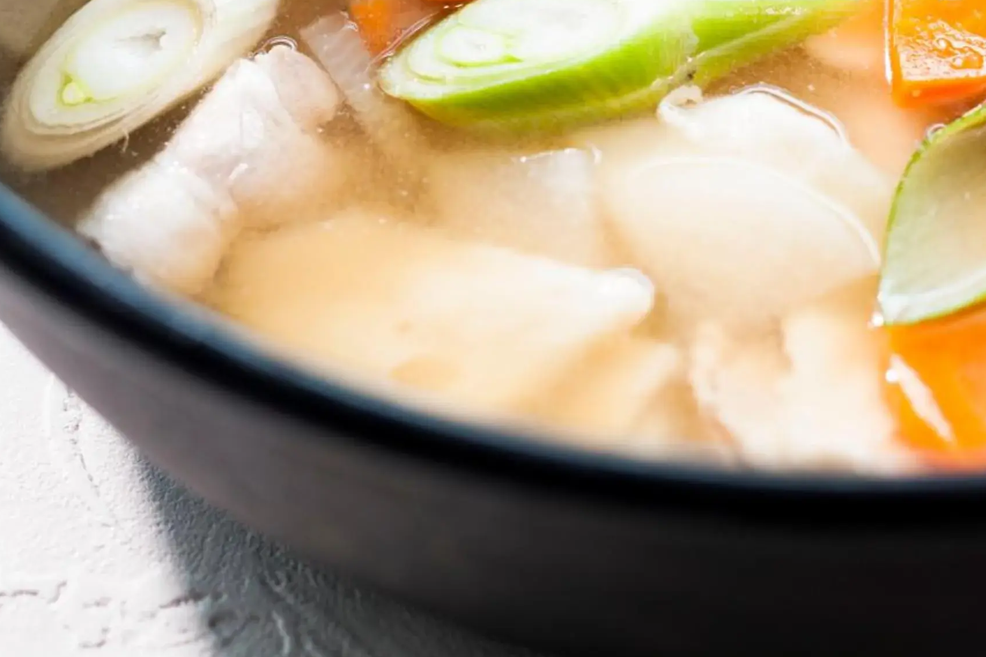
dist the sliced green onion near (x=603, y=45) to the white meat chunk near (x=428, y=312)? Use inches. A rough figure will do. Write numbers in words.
One inch

